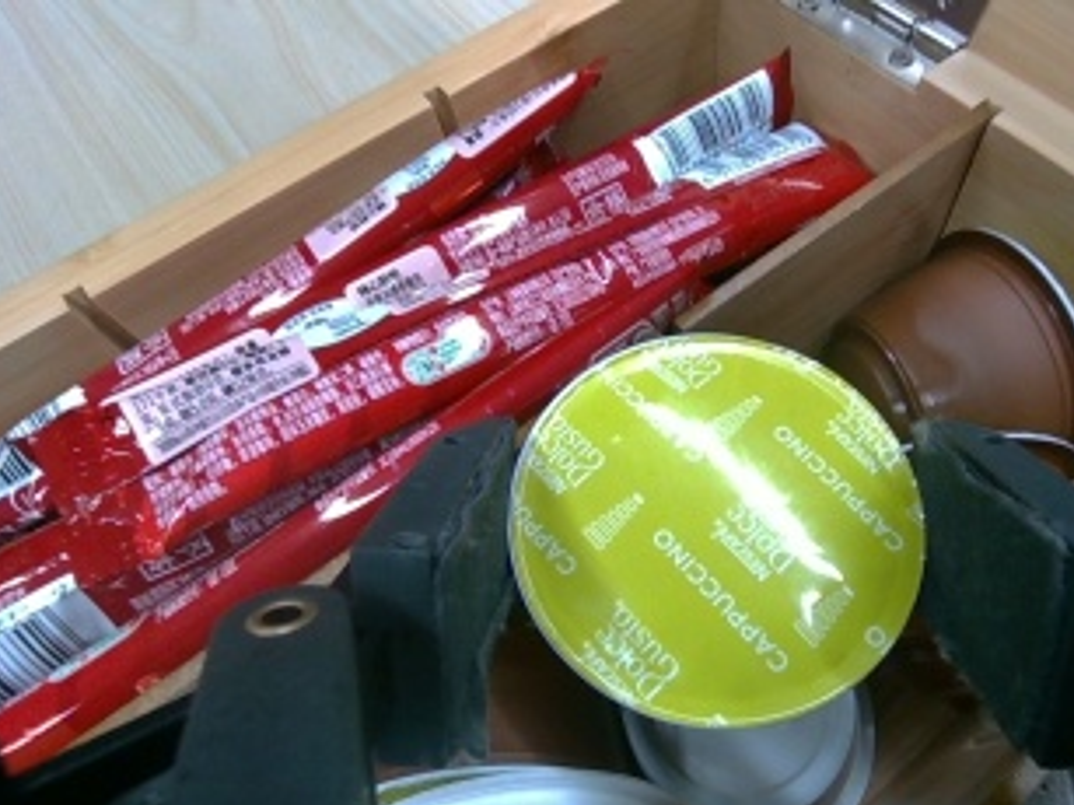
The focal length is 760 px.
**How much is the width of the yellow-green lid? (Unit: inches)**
1.8in.

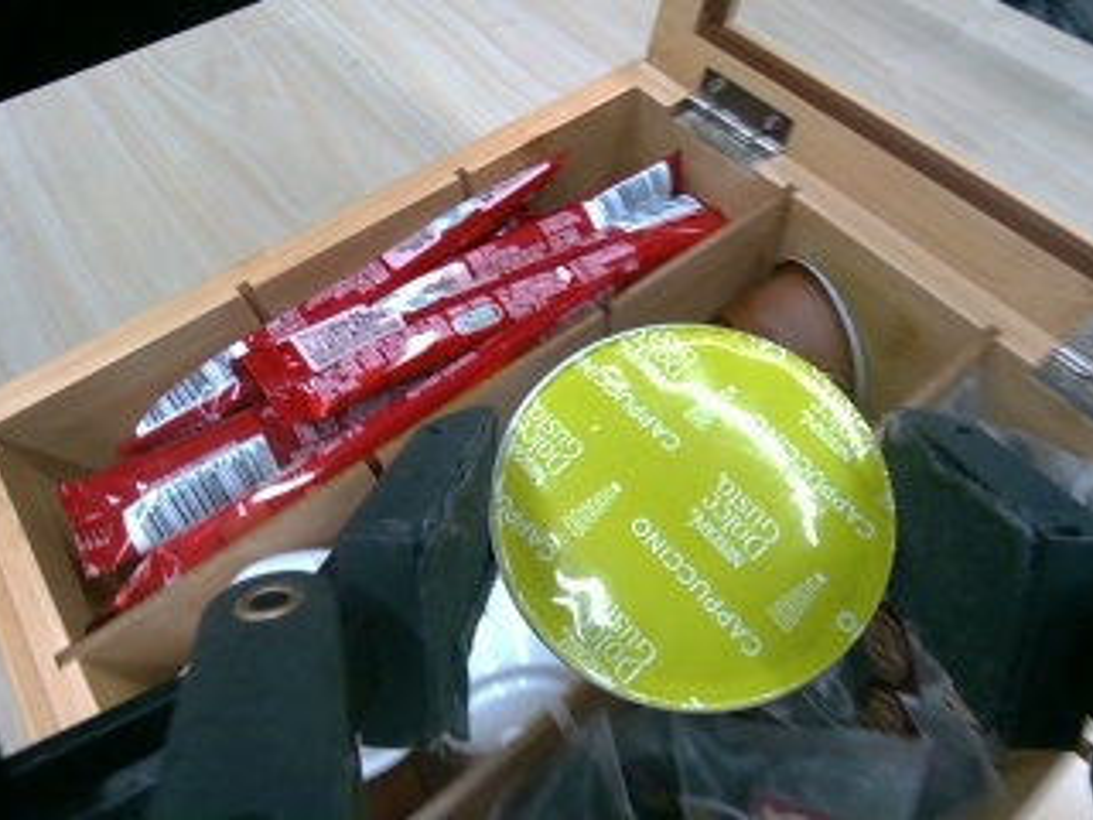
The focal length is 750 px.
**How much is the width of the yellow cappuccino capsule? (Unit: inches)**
1.8in.

